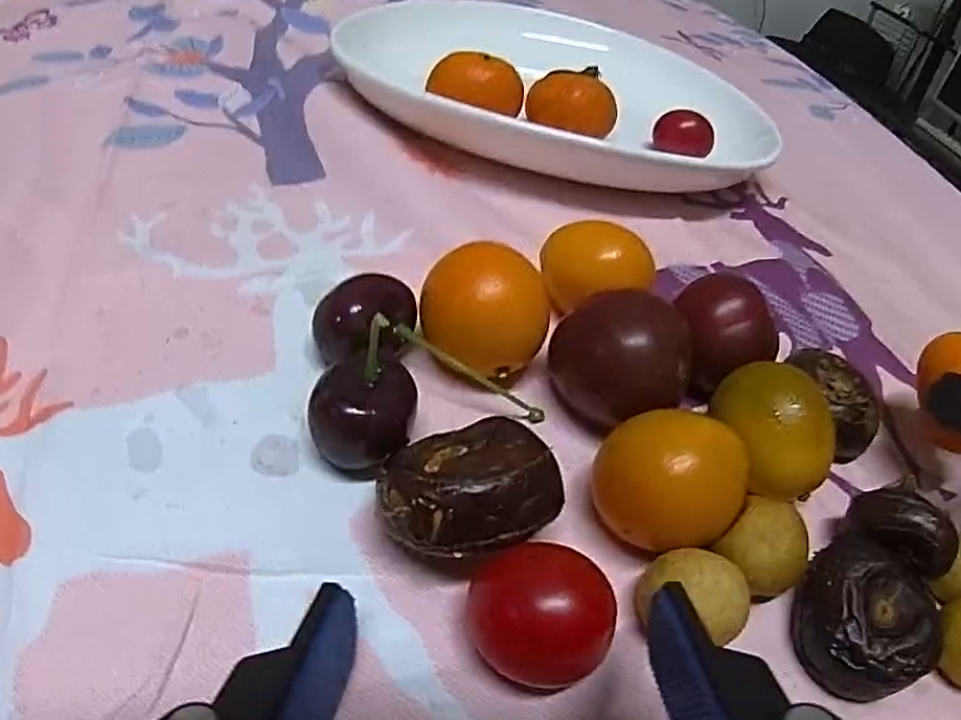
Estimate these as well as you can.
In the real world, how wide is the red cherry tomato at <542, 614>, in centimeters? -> 3.0 centimeters.
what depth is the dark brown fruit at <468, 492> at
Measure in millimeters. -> 129 millimeters.
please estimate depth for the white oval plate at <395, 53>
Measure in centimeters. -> 32.4 centimeters.
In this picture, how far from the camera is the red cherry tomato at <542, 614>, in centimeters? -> 11.9 centimeters.
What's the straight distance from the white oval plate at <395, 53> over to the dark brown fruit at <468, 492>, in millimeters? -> 310 millimeters.
